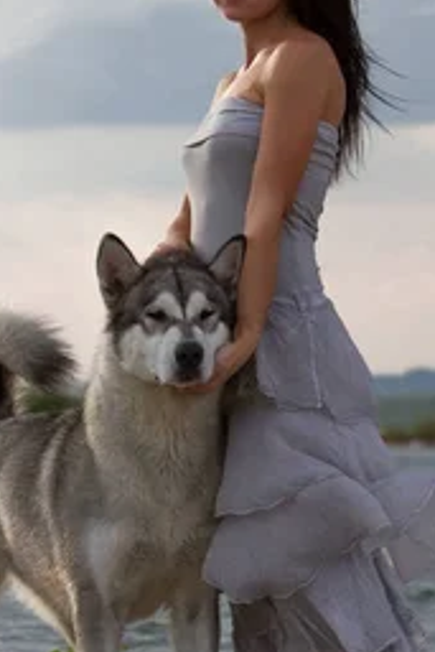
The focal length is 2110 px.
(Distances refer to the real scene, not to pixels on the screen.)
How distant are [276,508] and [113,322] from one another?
746 millimetres

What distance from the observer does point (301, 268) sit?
6.56 m

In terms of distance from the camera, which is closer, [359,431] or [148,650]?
[359,431]

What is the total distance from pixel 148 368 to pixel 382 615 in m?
1.11

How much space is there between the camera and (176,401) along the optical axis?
6340 mm

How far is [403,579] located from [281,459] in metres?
0.72

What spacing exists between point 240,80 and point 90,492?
4.53ft

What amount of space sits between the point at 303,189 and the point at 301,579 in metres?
1.20

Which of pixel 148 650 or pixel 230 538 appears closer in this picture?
pixel 230 538

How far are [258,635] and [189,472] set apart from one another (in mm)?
637

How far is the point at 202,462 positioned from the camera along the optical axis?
6.43 m

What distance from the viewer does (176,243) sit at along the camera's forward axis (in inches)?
264

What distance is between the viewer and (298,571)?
20.9 ft

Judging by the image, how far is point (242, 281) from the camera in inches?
247

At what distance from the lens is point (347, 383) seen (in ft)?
21.7

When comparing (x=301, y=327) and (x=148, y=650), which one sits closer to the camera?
(x=301, y=327)

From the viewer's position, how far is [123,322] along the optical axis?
6308mm

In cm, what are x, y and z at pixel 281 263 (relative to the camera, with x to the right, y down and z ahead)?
(20, -19, 654)

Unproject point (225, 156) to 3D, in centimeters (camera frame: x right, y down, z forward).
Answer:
(2, -52, 653)

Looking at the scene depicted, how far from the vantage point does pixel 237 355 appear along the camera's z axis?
6.23m

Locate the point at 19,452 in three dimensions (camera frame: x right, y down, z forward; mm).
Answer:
(-664, 421, 7048)
